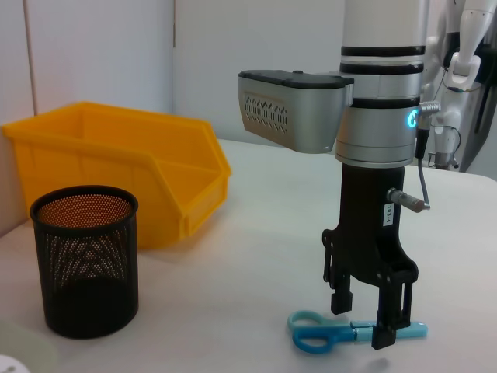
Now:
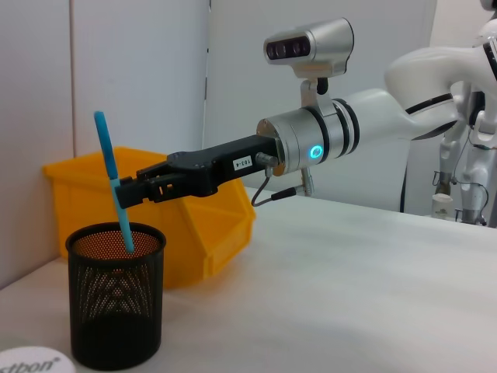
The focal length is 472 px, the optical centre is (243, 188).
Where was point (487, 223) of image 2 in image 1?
[459, 165]
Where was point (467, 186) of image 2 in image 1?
[441, 129]
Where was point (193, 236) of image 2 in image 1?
[167, 196]
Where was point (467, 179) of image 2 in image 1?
[440, 122]
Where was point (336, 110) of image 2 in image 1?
moved
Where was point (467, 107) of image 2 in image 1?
[441, 49]
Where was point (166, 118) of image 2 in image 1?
[133, 69]
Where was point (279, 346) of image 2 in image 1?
[258, 303]
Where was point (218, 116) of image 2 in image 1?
[188, 65]
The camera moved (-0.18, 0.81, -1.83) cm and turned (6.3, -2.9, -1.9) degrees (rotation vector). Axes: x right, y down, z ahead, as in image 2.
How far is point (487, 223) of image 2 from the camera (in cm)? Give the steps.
In image 1: (459, 165)
Lens distortion: small
Without the rotation = (459, 165) rotated by (-6.3, 2.9, 1.9) degrees = (489, 225)
Shift in x = 489 − 487 = 2 px, too small to triangulate
Estimated depth ≈ 197.9 cm
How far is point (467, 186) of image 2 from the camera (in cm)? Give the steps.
In image 1: (441, 129)
Lens distortion: small
Without the rotation = (441, 129) rotated by (-6.3, 2.9, 1.9) degrees = (469, 188)
Shift in x = 469 − 467 = 2 px, too small to triangulate
Estimated depth ≈ 183.2 cm
